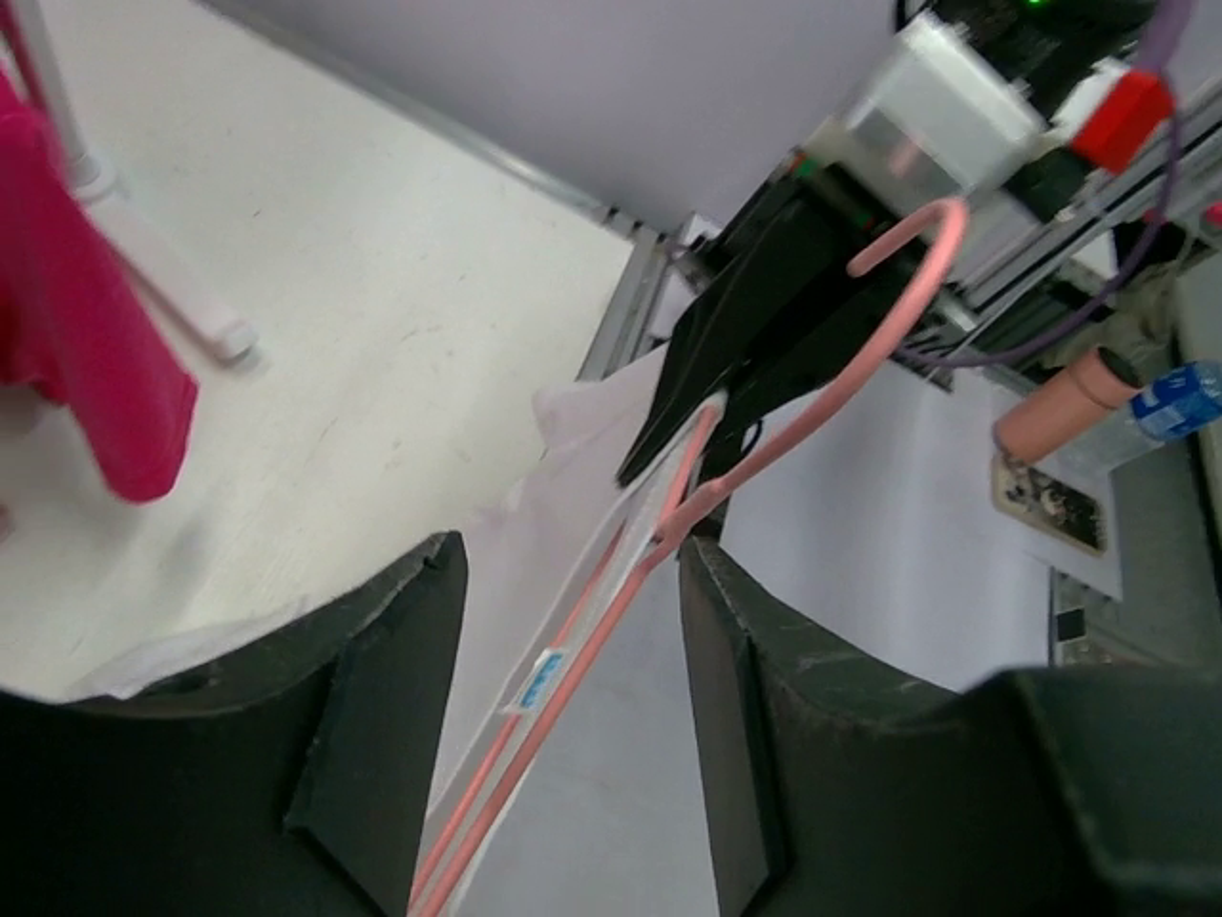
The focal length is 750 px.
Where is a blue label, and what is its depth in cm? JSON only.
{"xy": [1180, 402], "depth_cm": 76.2}
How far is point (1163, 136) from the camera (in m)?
0.598
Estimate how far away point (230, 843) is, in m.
0.063
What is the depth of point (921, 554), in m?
0.731
